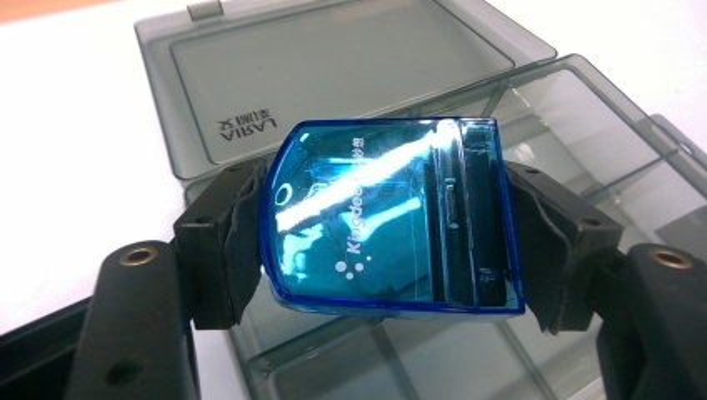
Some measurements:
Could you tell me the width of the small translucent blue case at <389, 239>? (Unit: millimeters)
around 61 mm

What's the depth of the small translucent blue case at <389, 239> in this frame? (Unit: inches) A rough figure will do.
around 3 in

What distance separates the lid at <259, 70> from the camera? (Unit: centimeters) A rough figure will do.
around 21 cm

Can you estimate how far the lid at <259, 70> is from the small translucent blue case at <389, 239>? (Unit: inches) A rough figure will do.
around 7 in

